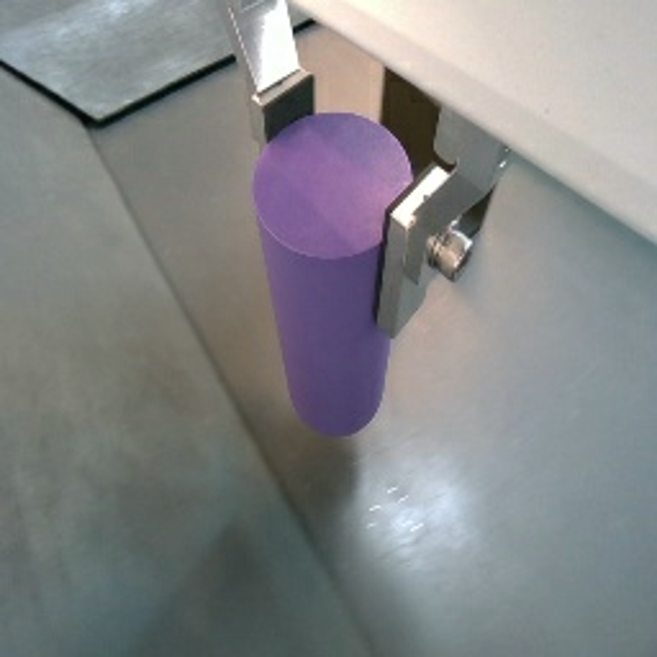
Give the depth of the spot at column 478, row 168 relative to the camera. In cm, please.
Approx. 9.8 centimetres
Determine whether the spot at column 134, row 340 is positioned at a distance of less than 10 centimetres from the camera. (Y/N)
N
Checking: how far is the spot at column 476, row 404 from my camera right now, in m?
Approx. 0.258 metres
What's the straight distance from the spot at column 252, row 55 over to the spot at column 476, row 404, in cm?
Approx. 20.6 centimetres
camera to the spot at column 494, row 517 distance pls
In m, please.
Approx. 0.227 metres
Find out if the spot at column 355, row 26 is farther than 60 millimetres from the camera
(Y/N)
Y
